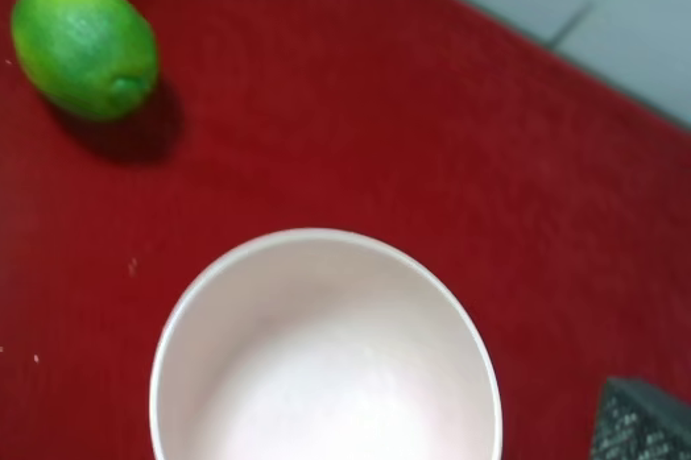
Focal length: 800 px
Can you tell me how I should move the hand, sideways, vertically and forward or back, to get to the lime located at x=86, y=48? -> left by 8.1 centimeters; up by 1.0 centimeters; forward by 28.7 centimeters
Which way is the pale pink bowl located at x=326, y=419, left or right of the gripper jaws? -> right
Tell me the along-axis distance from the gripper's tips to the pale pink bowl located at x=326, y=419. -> 22.7 centimeters
